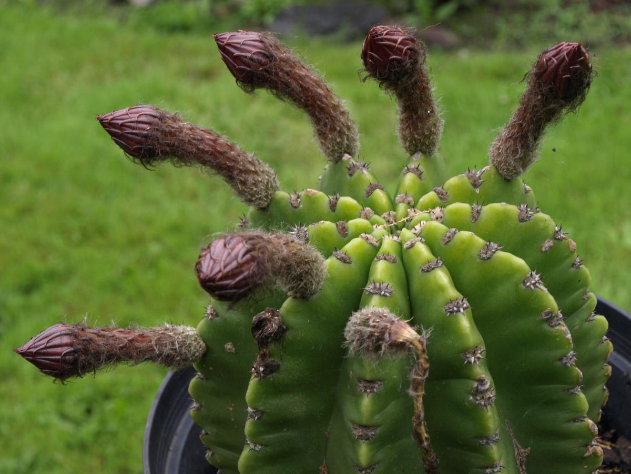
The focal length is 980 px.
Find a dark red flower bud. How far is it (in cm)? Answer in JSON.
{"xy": [53, 351], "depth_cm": 37.2}
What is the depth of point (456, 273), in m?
0.379
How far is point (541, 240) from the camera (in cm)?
39.2
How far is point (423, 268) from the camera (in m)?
0.374
